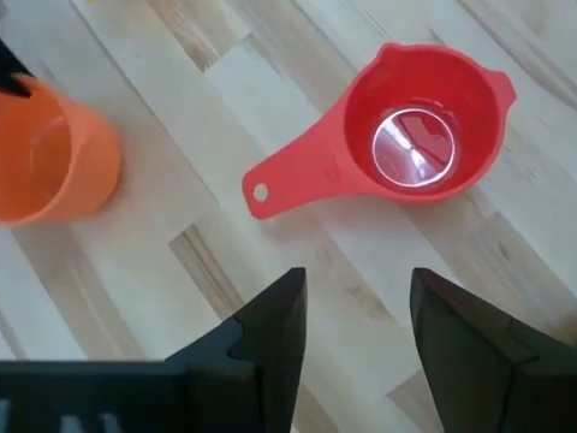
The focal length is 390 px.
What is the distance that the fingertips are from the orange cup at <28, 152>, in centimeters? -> 27.0 cm.
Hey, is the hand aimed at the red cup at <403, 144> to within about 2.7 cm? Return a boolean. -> False
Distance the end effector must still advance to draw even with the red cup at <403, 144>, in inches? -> 5.5 in.
